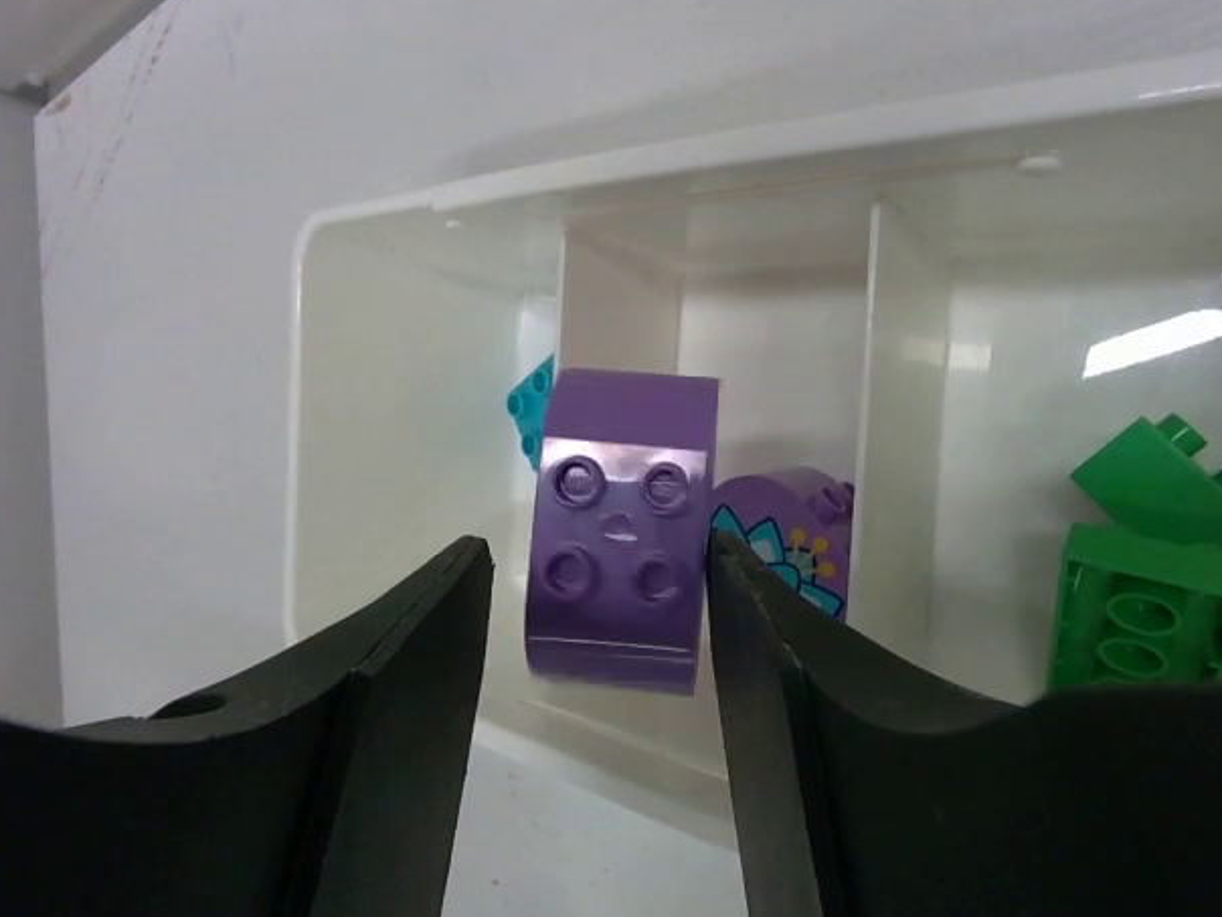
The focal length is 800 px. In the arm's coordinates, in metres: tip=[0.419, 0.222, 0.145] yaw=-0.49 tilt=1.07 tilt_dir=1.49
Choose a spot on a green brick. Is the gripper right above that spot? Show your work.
Green brick: at (1154, 612)
Where the gripper would land: (596, 550)
Gap right in the image: about 0.083 m
Gap up in the image: about -0.016 m
Image right, in the arm's axes = (cos(yaw), sin(yaw)) = (cos(-0.49), sin(-0.49)) = (0.882, -0.471)
Image up, in the arm's axes = (-sin(yaw), cos(yaw)) = (0.471, 0.882)
Move = gap right * image right + gap up * image up = 0.083 * (0.882, -0.471) + (-0.016) * (0.471, 0.882) = (0.066, -0.053) m
Goal = tip + move = (0.419, 0.222) + (0.066, -0.053) = (0.485, 0.169) m
Length of the move = sqrt(0.066^2 + (-0.053)^2) = 0.085 m
Lined up (within 0.02 m)? 0.085 >= 0.02, so no
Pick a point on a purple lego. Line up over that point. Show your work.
Purple lego: at (628, 462)
Where the gripper would land: (596, 550)
Gap right in the image: about 0.011 m
Gap up in the image: about 0.016 m
Image right, in the arm's axes = (cos(yaw), sin(yaw)) = (cos(-0.49), sin(-0.49)) = (0.882, -0.471)
Image up, in the arm's axes = (-sin(yaw), cos(yaw)) = (0.471, 0.882)
Move = gap right * image right + gap up * image up = 0.011 * (0.882, -0.471) + 0.016 * (0.471, 0.882) = (0.017, 0.009) m
Goal = tip + move = (0.419, 0.222) + (0.017, 0.009) = (0.436, 0.231) m
Length of the move = sqrt(0.017^2 + 0.009^2) = 0.019 m
Lined up already (within 0.02 m)? 0.019 < 0.02, so yes
